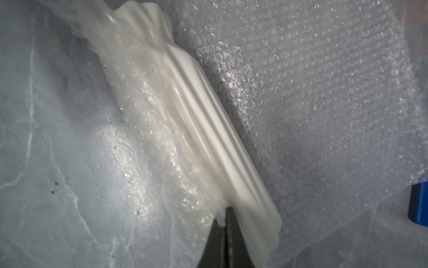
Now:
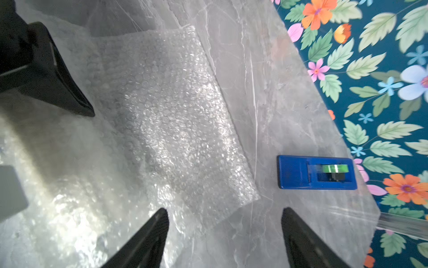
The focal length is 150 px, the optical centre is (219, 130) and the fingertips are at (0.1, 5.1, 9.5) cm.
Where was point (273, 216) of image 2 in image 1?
[394, 254]
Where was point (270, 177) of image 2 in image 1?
[399, 203]
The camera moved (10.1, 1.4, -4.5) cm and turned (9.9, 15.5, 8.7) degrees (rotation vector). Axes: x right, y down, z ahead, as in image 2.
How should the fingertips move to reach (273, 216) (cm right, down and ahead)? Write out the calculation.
Match in image 1: (394, 254)
Lens distortion: small
Corrected for the turn = (394, 254) rotated by (-9.9, -15.5, -8.7) degrees = (350, 241)
Disparity in x = 350 − 273 = 77 px
Pixels from centre = 350 − 219 = 131 px
Depth = (focal length × move right − pixels from centre × move ahead) / disparity = (150 × 10.1 − 131 × (-4.5)) / 77 = (1515 − (-589.5)) / 77 = 2104.5 / 77 = 27.3 cm
Right of the camera ≈ 9.9 cm
Down from the camera ≈ 14.5 cm
From the fingertips = (right, down, depth) − fingertips = (9.9, 14.5, 27.3) − (0.1, 5.1, 9.5) = (9.8, 9.4, 17.8) cm
Is that point where the fingertips would close? no
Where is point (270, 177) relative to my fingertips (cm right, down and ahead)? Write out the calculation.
Match in image 1: (399, 203)
Lens distortion: small
Corrected for the turn = (399, 203) rotated by (-9.9, -15.5, -8.7) degrees = (340, 194)
Disparity in x = 340 − 270 = 70 px
Pixels from centre = 340 − 219 = 121 px
Depth = (focal length × move right − pixels from centre × move ahead) / disparity = (150 × 10.1 − 121 × (-4.5)) / 70 = (1515 − (-544.5)) / 70 = 2059.5 / 70 = 29.4 cm
Right of the camera ≈ 10.0 cm
Down from the camera ≈ 8.5 cm
From the fingertips = (right, down, depth) − fingertips = (10.0, 8.5, 29.4) − (0.1, 5.1, 9.5) = (9.9, 3.4, 19.9) cm
Is that point where the fingertips would close? no
